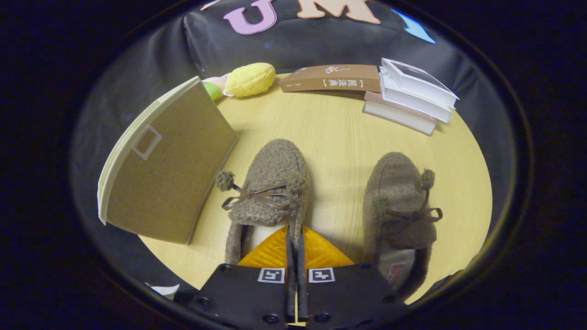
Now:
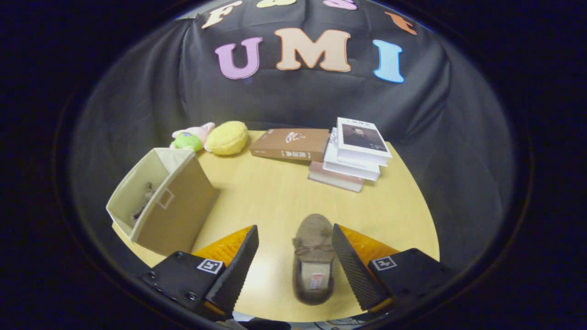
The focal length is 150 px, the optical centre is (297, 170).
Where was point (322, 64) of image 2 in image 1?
[348, 14]
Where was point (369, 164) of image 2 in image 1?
[439, 102]
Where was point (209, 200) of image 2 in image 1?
[226, 147]
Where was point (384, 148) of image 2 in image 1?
[447, 89]
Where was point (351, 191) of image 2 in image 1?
[421, 133]
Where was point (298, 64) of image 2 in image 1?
[321, 13]
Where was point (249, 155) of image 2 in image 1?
[279, 92]
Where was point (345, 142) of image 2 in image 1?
[404, 73]
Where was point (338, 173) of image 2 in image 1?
[404, 106]
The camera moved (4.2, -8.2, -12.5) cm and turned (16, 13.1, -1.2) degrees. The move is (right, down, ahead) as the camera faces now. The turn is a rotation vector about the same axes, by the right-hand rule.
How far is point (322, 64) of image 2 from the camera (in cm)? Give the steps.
In image 1: (348, 14)
Lens distortion: too large to triangulate
Depth by eye: about 54.0 cm
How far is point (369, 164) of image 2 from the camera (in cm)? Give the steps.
In image 1: (439, 102)
Lens distortion: too large to triangulate
Depth by eye: about 40.3 cm
